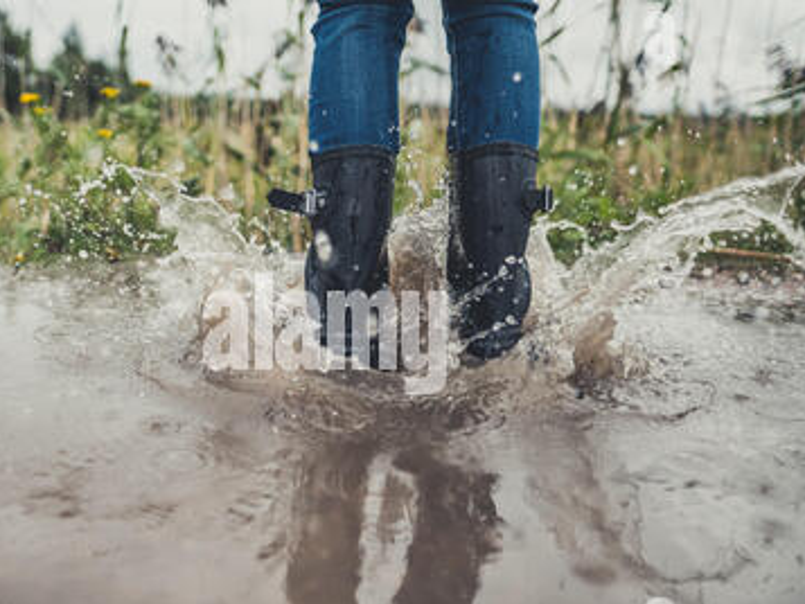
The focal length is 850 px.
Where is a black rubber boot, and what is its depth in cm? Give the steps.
Pixel: (492, 244)
Opposite edges: (485, 359), (499, 143)
Size in pixels = √((499 − 485)² + (359 − 143)²) = 216 px
Actual size ≈ 32.0 cm
Depth = focal length × actual size ÷ size in pixels = 850 × 32.0 ÷ 216 = 125.9 cm
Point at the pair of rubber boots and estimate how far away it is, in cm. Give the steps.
Pixel: (470, 244)
Opposite edges: (271, 203), (524, 253)
Size in pixels = √((524 − 271)² + (253 − 203)²) = 258 px
Actual size ≈ 38.0 cm
Depth = focal length × actual size ÷ size in pixels = 850 × 38.0 ÷ 258 = 125.2 cm
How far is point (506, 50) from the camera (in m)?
1.258
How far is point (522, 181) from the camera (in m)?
1.258
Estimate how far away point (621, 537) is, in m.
0.858
